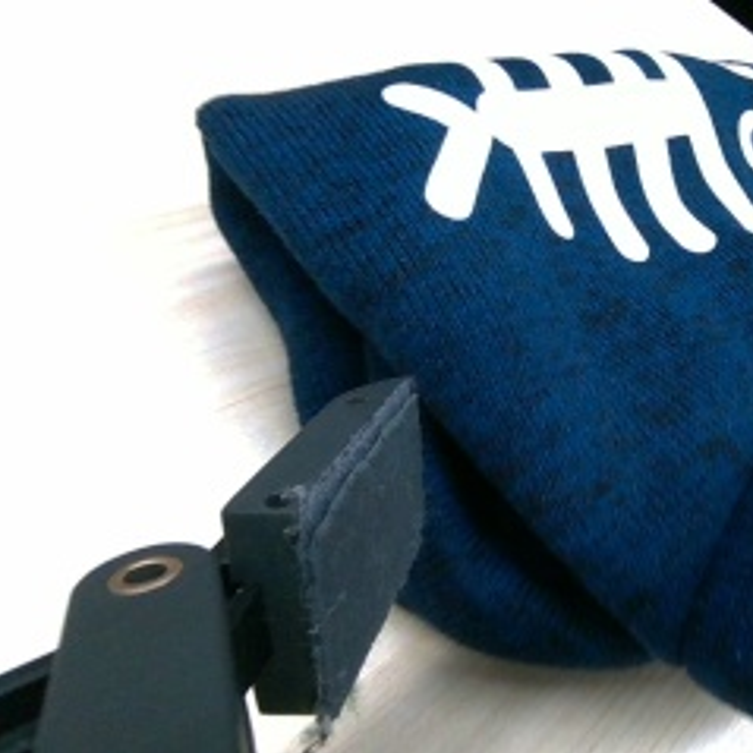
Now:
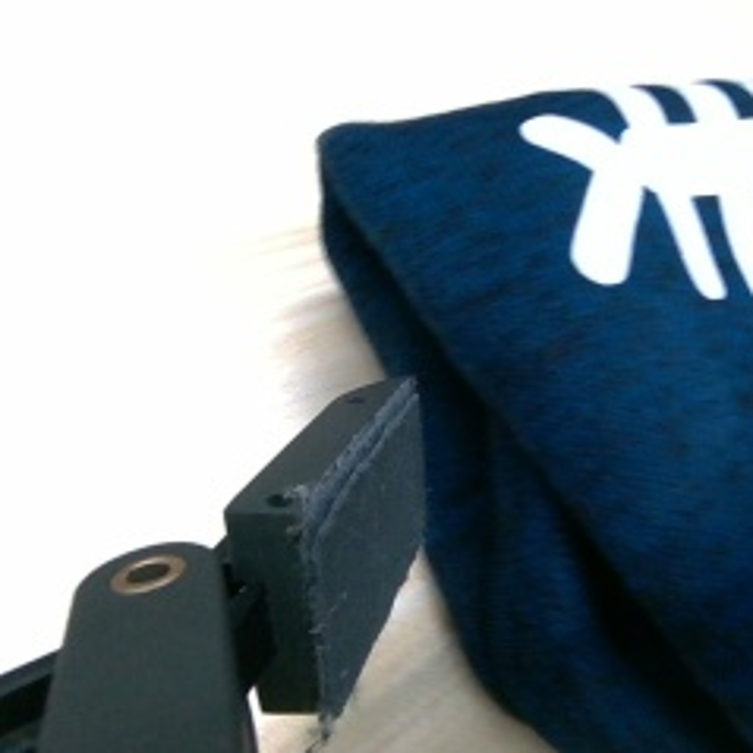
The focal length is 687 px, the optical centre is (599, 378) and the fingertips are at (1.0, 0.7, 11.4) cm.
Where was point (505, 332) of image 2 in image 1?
[362, 259]
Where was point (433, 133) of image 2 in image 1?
[300, 99]
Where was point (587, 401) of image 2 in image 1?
[436, 313]
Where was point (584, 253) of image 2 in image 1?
[435, 195]
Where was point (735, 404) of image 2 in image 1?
[580, 321]
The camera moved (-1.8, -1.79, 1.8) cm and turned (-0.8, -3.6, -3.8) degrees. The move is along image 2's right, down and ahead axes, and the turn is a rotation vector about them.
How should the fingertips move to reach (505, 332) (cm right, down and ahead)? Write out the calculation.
In image 1: (362, 259)
Lens distortion: small
With the camera's turn undone = (362, 259) rotated by (0.8, 3.6, 3.8) degrees = (417, 238)
Shift in y = 238 - 332 = -94 px
Pixels from centre = 238 - 378 = -140 px
Depth = (focal length · move down - pixels from centre · move ahead) / shift = (687 · (-1.79) - (-140) · 1.8) / (-94) = (-1229.73 - (-252)) / (-94) = -977.73 / (-94) = 10.4 cm
Right of the camera = (x - centre x) · depth / focal length = (505 - 599) · 10.4 / 687 = -1.4 cm
Down from the camera = (y - centre y) · depth / focal length = (332 - 378) · 10.4 / 687 = -0.7 cm
Offset = (right, down, depth) - fingertips = (-1.4, -0.7, 10.4) - (1.0, 0.7, 11.4) = (-2.4, -1.4, -1.0) cm
Between the fingers? maybe
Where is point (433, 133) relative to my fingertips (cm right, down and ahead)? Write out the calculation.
In image 1: (300, 99)
Lens distortion: small
With the camera's turn undone = (300, 99) rotated by (0.8, 3.6, 3.8) degrees = (367, 77)
Shift in x = 367 - 433 = -66 px
Pixels from centre = 367 - 599 = -232 px
Depth = (focal length · move right - pixels from centre · move ahead) / shift = (687 · (-1.8) - (-232) · 1.8) / (-66) = (-1236.6 - (-417.6)) / (-66) = -819 / (-66) = 12.4 cm
Right of the camera = (x - centre x) · depth / focal length = (433 - 599) · 12.4 / 687 = -3.0 cm
Down from the camera = (y - centre y) · depth / focal length = (133 - 378) · 12.4 / 687 = -4.4 cm
Offset = (right, down, depth) - fingertips = (-3.0, -4.4, 12.4) - (1.0, 0.7, 11.4) = (-4.0, -5.1, 1.0) cm
Between the fingers? no
